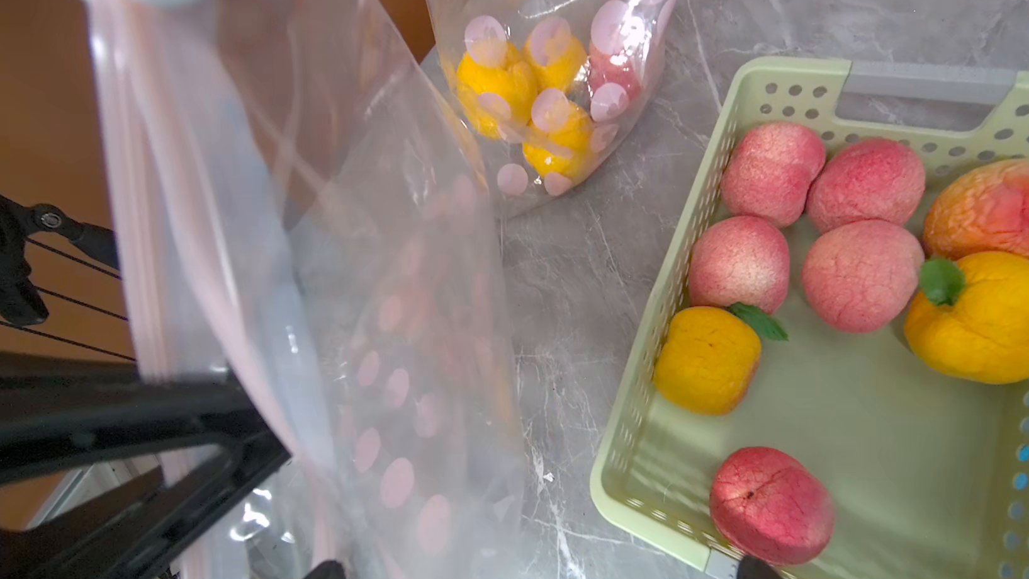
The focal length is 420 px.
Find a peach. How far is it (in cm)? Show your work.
Position in the image: (1009, 207)
Opposite edges: (999, 250), (1005, 160)
Size in the image = √((1005 − 999)² + (250 − 160)²) = 90 px
Real size ≈ 4.8 cm
Depth = focal length × real size / size in the image = 420 × 4.8 / 90 = 22.4 cm
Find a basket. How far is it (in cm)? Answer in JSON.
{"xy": [988, 554], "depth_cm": 23.0}
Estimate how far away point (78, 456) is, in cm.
6.7
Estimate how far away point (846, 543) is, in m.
0.252
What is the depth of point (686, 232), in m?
0.262
